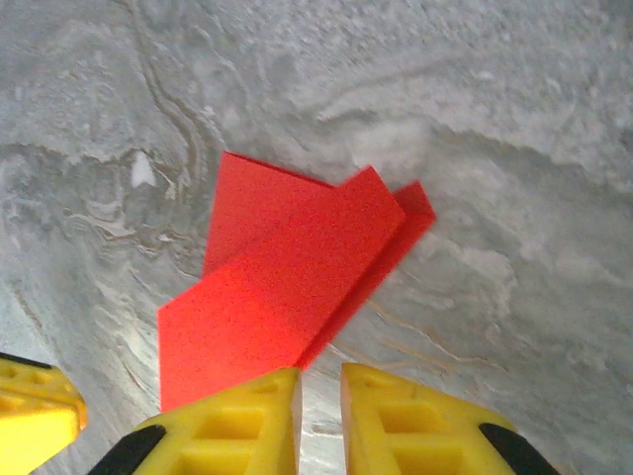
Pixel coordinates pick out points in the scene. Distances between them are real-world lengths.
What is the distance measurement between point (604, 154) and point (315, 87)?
0.083 metres

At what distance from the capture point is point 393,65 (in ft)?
0.360

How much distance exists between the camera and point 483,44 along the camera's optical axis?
0.095 metres

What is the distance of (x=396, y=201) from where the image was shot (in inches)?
4.11

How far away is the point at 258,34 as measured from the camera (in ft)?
0.457

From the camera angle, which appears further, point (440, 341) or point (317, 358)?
point (317, 358)

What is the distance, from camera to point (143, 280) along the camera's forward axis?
0.198 metres

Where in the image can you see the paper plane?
(288,268)

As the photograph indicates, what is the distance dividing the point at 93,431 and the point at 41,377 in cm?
8.2

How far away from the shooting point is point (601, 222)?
84 millimetres

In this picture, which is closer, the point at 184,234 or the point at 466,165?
the point at 466,165

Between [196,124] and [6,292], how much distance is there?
0.296m

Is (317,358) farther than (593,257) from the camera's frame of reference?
Yes

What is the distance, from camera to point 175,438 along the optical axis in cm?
6.1

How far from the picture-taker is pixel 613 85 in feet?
0.265

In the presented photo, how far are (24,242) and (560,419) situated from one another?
0.359 m

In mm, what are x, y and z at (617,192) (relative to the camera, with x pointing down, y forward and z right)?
(-10, 82, 64)

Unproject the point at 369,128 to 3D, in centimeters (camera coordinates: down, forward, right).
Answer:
(-3.3, 11.6, 1.5)
